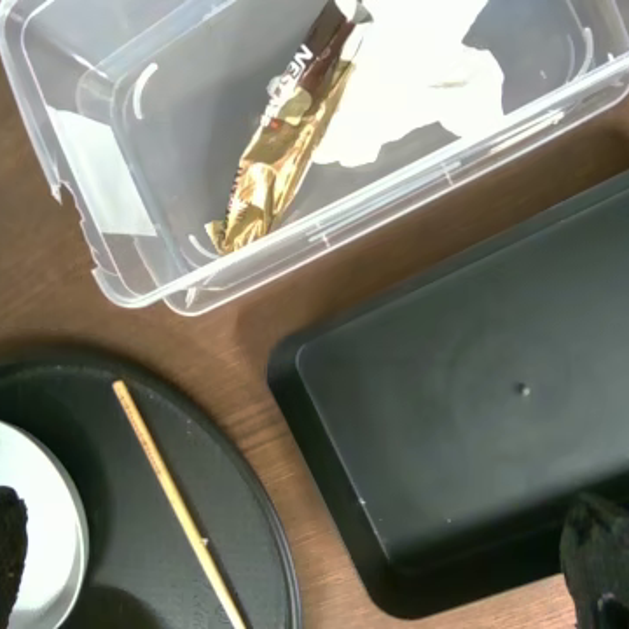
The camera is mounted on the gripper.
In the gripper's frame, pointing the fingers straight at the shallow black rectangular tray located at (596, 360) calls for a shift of 7.1 inches right and 3.7 inches down.
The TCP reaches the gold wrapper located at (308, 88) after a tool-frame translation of 0.3 inches right, 2.2 inches up and 9.9 inches forward.
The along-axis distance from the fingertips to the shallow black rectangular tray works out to 8.7 inches.
